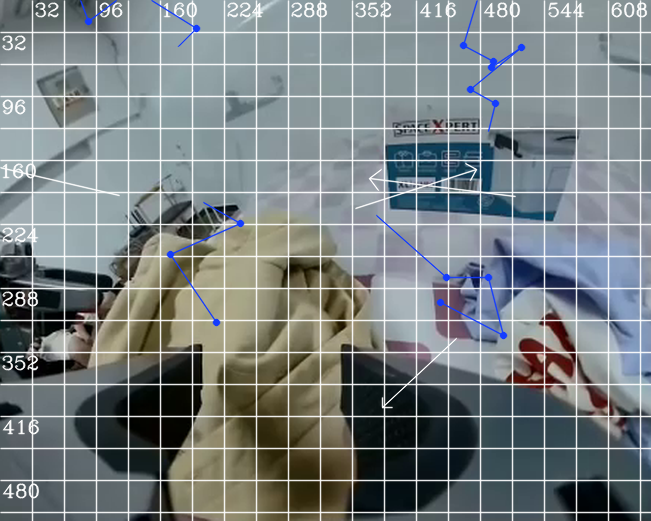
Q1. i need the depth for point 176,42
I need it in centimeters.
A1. 101.0 cm

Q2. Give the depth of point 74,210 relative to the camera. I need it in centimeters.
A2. 115.3 cm

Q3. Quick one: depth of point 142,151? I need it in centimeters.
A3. 163.0 cm

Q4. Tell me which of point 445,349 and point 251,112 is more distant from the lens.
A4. point 251,112

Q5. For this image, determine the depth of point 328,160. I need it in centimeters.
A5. 65.4 cm

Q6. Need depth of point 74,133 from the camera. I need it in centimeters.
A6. 97.0 cm

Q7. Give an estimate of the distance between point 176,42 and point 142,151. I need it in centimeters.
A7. 116.7 cm

